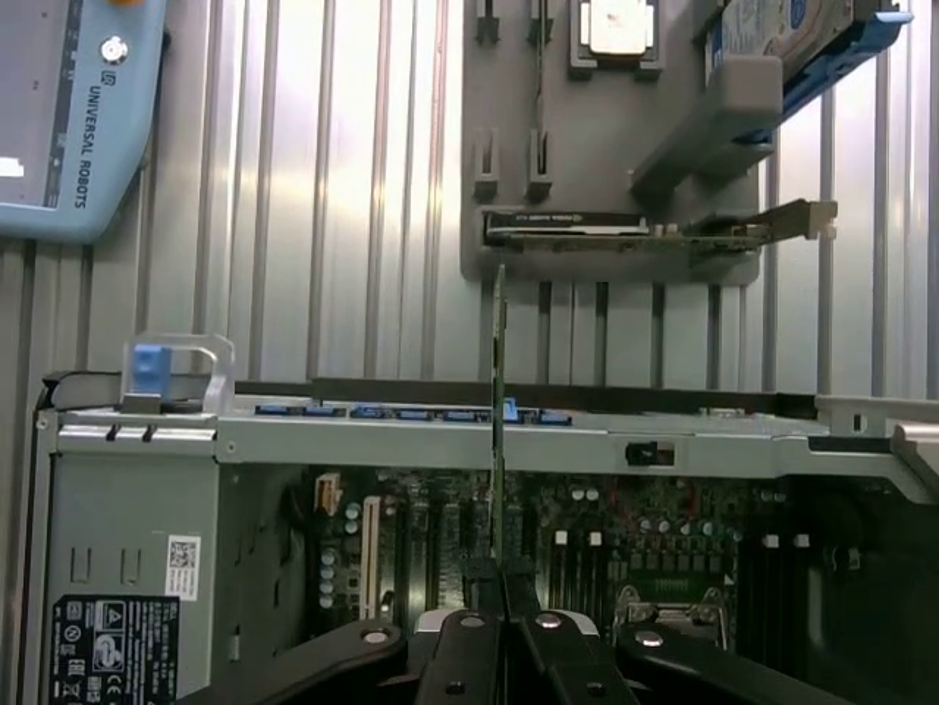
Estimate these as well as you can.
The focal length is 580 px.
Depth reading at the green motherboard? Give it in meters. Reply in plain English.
About 0.374 meters.
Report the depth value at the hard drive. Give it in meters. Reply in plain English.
Looks like 0.274 meters.
